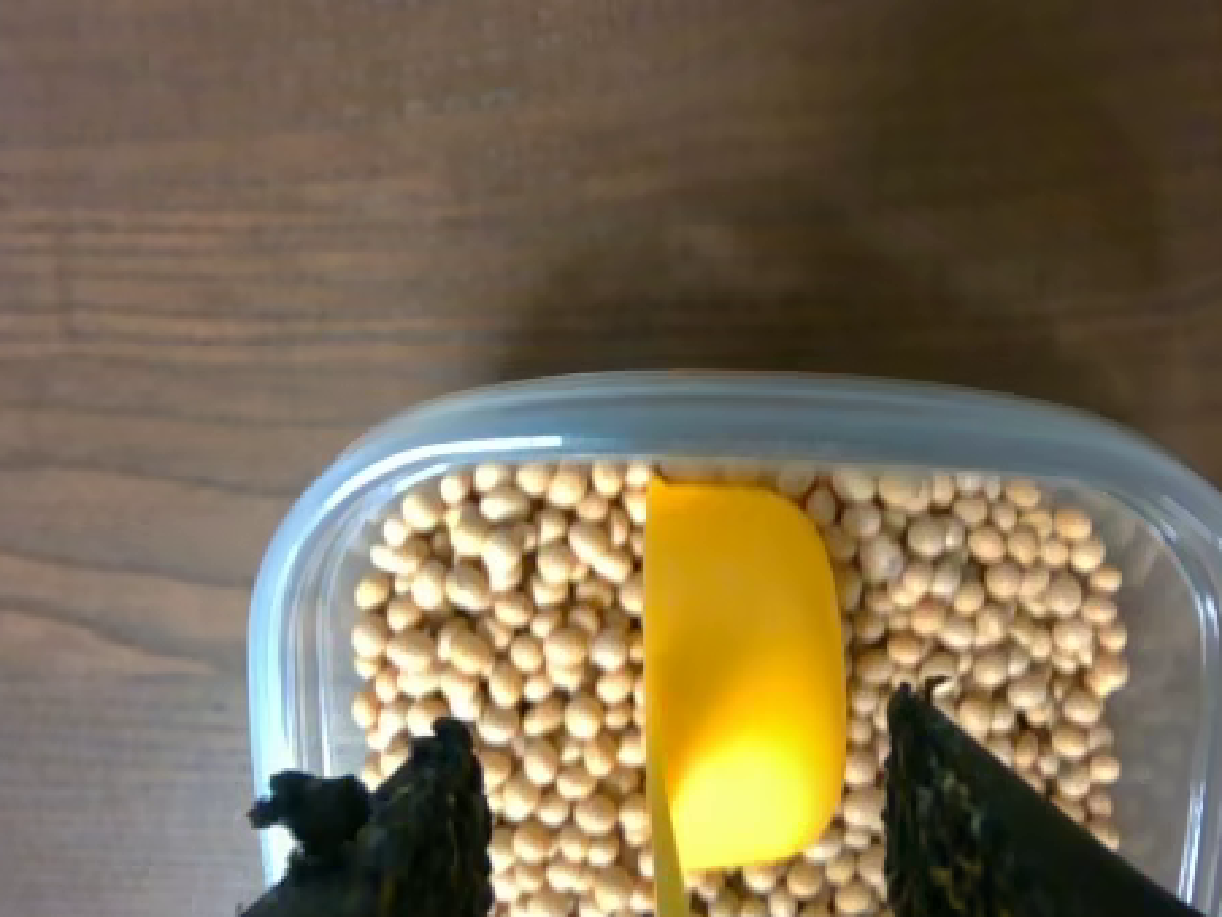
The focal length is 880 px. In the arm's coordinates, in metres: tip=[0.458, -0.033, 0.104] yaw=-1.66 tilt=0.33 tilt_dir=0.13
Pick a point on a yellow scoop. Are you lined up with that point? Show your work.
Yellow scoop: at (742, 623)
Going straight down, the gripper lands at: (675, 704)
Offset right in the picture ≈ 0.009 m
Offset up in the picture ≈ 0.010 m
Picture right, in the arm's axes = (cos(yaw), sin(yaw)) = (cos(-1.66), sin(-1.66)) = (-0.089, -0.996)
Picture up, in the arm's axes = (-sin(yaw), cos(yaw)) = (0.996, -0.089)
Move = offset right * picture right + offset up * picture up = 0.009 * (-0.089, -0.996) + 0.010 * (0.996, -0.089) = (0.009, -0.010) m
Target = tip + move = (0.458, -0.033) + (0.009, -0.010) = (0.467, -0.043) m
Length of the move = sqrt(0.009^2 + (-0.010)^2) = 0.013 m
Lined up (within 0.02 m)? 0.013 < 0.02, so yes
